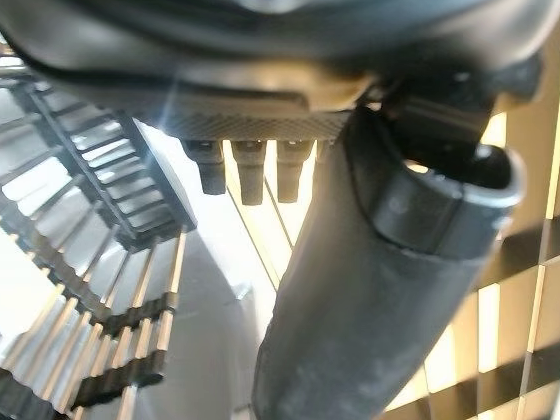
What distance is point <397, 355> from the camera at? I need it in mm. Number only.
60
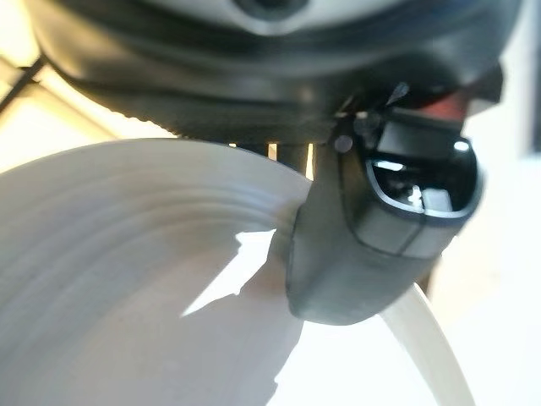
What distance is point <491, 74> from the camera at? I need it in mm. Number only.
49
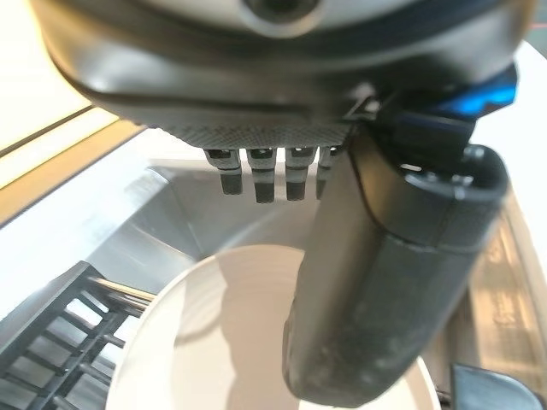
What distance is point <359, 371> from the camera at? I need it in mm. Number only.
72
